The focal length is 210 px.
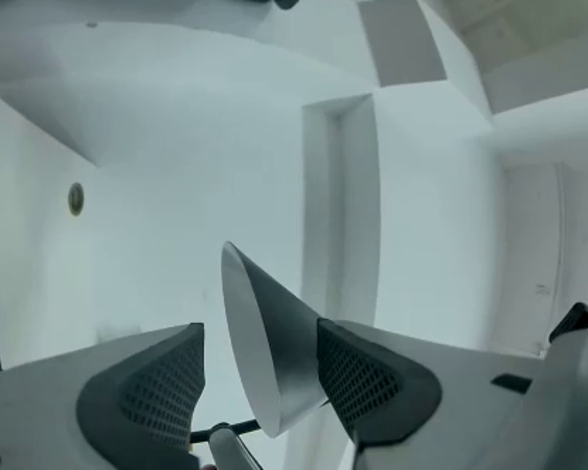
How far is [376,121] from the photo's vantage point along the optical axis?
1.805 feet

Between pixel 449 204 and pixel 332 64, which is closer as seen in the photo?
pixel 332 64

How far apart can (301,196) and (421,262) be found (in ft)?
1.274

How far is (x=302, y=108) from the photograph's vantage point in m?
0.609

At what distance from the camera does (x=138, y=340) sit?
7.4 cm

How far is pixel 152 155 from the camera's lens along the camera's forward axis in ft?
1.378

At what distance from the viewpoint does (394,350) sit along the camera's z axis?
82 mm

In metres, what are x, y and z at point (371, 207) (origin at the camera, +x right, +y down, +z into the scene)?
(0.215, -0.073, 0.583)

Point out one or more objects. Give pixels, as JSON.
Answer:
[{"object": "shade", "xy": [274, 337]}]

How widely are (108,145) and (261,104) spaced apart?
42.6cm

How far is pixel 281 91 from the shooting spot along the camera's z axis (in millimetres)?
535

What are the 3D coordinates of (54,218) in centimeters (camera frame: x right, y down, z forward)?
(-42.9, -2.1, 24.4)

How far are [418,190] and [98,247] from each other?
0.827m

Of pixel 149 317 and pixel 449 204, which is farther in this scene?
pixel 449 204

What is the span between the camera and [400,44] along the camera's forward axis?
1.617 feet

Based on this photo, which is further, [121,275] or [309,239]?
[309,239]

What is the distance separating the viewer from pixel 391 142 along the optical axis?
1.837 ft

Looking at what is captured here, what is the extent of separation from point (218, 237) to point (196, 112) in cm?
33.6
